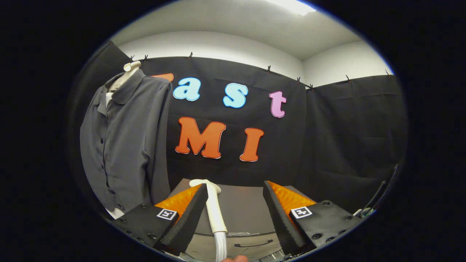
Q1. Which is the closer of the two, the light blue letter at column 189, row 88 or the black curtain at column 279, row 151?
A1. The light blue letter is closer to the camera.

